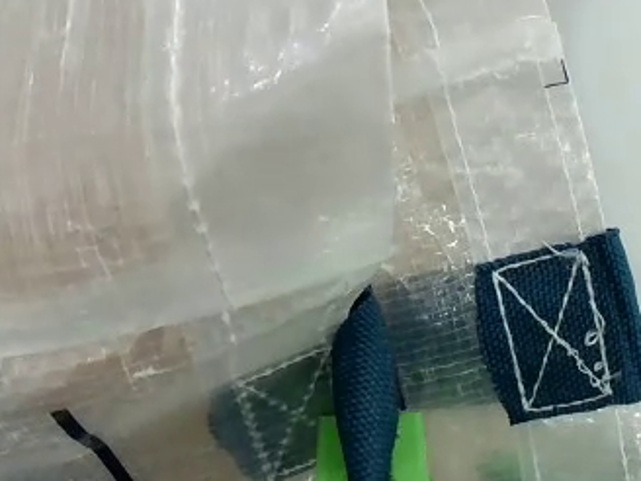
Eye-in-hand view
point <337, 462> depth estimate (centimeters):
12.3
point <358, 433> depth (centimeters):
12.3
point <428, 300> camera range (centimeters):
13.2
depth reading for point <335, 274> (centimeters):
13.5
Euclidean point <468, 474>–point <358, 433> (centimeters):
2.7
depth at point <380, 454> (centimeters):
12.0
point <380, 454> / point <428, 300> distance (centimeters):
3.1
point <468, 474> depth estimate (centimeters):
13.3
